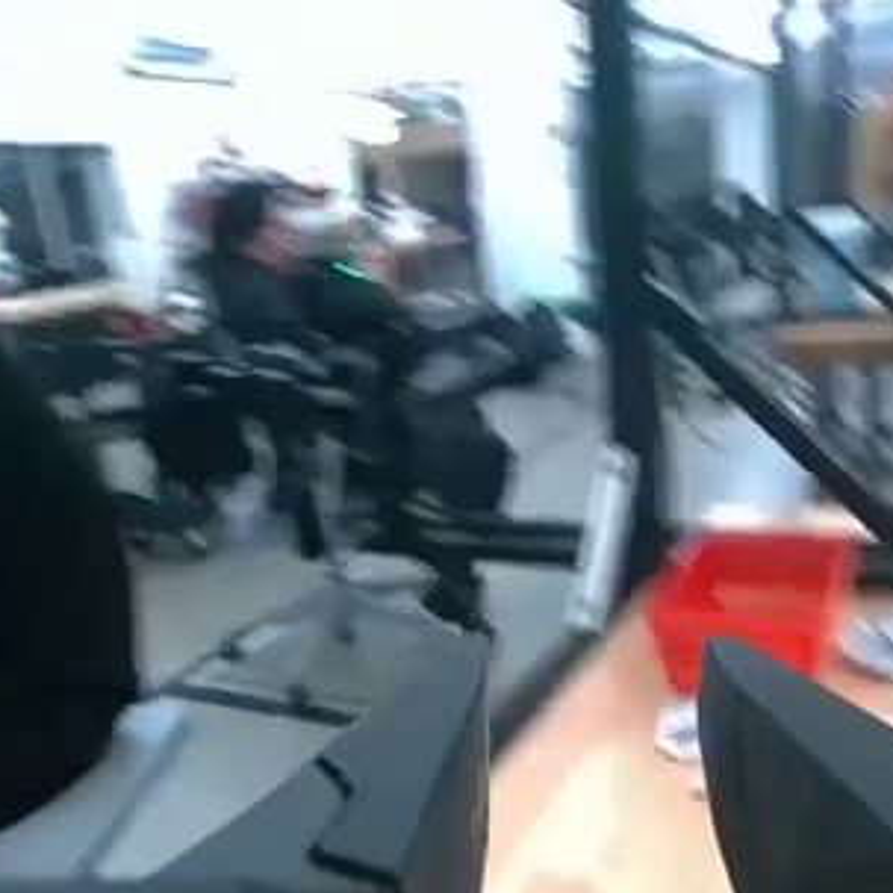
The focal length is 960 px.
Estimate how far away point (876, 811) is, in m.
0.066
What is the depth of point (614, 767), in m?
0.554
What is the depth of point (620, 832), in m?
0.495
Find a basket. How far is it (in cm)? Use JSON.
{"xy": [755, 585], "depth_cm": 72.7}
